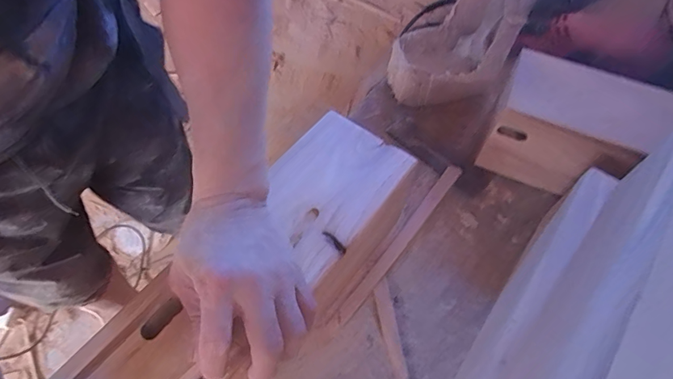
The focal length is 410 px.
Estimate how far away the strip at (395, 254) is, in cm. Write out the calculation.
Endpoints: (458, 167), (337, 324)
True span ≈ 24.3 cm
Span in the image = √((458 - 337)² + (324 - 167)²) = 198 px
Depth = focal length · true span / span in the image = 410 · 24.3 / 198 = 50.3 cm
